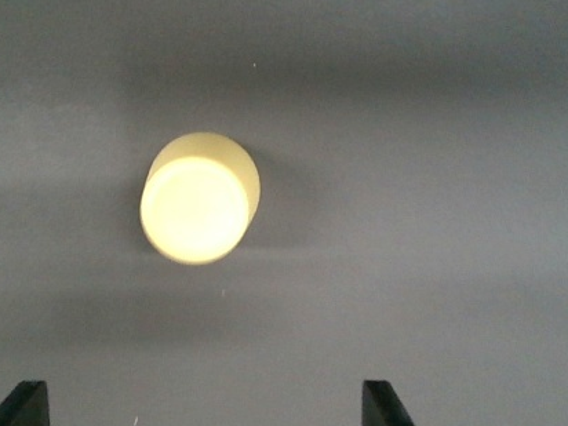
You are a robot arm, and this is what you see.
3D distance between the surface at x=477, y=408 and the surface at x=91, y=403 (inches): 11
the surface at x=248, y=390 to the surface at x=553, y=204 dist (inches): 10
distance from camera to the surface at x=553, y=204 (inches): 15
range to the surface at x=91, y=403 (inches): 15
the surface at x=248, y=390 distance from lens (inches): 16
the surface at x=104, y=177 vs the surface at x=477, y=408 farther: surface at x=477, y=408
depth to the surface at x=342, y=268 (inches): 15
